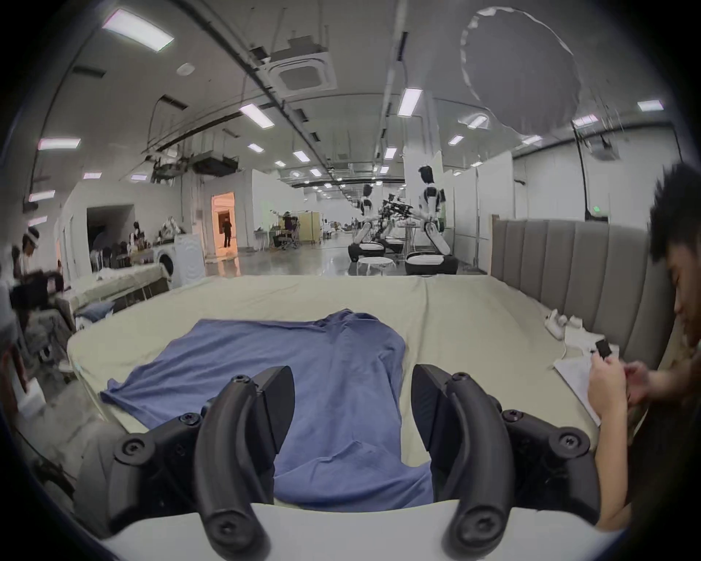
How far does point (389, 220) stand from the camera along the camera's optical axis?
202.98 inches

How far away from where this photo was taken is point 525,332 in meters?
0.455

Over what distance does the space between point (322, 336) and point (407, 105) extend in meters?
5.012

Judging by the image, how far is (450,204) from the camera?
4083mm

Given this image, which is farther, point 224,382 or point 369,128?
point 369,128

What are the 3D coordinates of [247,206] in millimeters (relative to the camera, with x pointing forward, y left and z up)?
(6726, 3778, 2725)

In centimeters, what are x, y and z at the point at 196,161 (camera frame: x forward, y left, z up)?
(477.5, 498.6, 384.5)

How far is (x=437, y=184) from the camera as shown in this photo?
2.491 meters

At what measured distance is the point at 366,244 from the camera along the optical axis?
13.575 feet

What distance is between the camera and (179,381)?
11.88 inches

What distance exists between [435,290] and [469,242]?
3178mm

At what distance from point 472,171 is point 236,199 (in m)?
7.487

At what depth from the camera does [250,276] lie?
4.179 ft

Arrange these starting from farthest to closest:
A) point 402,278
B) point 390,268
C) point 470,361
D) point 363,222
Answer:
point 363,222 > point 390,268 > point 402,278 > point 470,361

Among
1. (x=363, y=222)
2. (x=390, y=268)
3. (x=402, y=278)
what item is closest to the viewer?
(x=402, y=278)

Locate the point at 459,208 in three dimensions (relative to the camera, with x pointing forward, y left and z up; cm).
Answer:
(368.3, -220.3, 147.5)

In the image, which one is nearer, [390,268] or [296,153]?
[390,268]

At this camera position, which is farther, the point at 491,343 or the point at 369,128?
the point at 369,128

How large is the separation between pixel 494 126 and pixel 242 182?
996.7 cm

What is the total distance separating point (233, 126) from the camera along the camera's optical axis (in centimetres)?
587.5

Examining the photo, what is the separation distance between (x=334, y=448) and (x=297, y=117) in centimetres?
898.6

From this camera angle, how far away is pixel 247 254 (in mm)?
6606

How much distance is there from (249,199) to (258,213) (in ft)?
2.210
